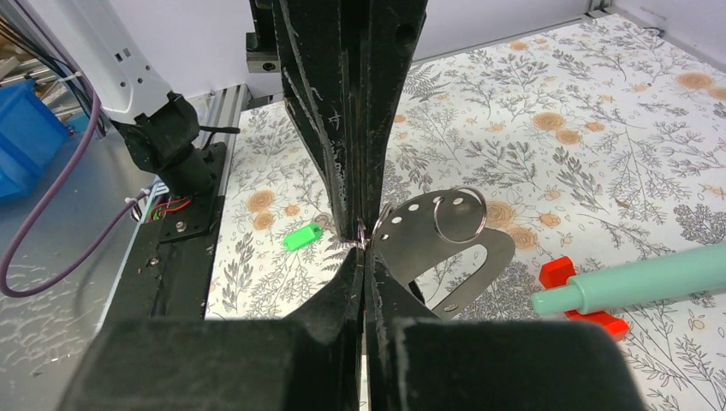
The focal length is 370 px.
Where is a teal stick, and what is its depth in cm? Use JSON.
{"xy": [633, 279], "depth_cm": 29.7}
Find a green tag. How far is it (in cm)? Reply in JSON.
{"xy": [301, 236], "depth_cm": 44.1}
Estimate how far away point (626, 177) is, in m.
0.409
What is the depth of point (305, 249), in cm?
43.3
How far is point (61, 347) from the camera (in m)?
0.407
